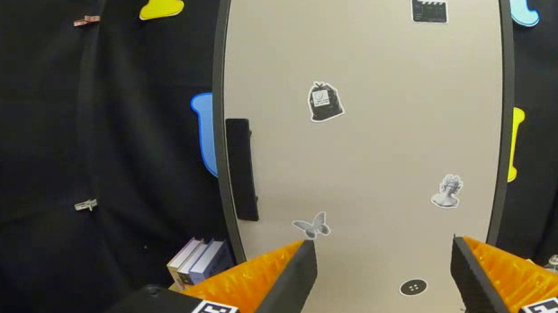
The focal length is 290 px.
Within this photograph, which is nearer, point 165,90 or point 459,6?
point 459,6

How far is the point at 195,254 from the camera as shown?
63.4 centimetres

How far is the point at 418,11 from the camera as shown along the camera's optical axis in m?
0.269

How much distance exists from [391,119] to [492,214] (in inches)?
7.96

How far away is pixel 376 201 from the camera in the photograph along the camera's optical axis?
1.123 ft

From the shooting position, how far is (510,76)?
0.252 meters

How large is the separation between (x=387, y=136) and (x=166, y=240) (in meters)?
0.865

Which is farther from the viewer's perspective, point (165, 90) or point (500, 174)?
point (165, 90)

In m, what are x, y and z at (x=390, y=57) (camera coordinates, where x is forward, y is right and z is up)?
(0.293, 0.119, 0.128)

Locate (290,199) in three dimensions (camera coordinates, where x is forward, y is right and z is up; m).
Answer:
(0.372, 0.012, -0.061)

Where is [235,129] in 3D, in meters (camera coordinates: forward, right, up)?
(0.367, -0.056, 0.036)

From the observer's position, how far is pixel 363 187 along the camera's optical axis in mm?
342

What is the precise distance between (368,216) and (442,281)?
17.5 centimetres

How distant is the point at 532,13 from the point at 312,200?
92.6 centimetres

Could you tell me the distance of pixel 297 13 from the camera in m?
0.312

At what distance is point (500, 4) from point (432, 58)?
0.417 feet

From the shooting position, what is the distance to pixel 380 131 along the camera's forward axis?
0.319m

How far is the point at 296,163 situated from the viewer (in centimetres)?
35.7

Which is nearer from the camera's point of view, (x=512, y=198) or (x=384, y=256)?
(x=384, y=256)

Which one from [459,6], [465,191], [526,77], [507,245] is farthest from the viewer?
[507,245]

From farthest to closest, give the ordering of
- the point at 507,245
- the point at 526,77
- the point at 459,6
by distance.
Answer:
the point at 507,245 > the point at 526,77 > the point at 459,6

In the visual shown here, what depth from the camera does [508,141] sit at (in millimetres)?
274

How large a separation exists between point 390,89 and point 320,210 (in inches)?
7.48
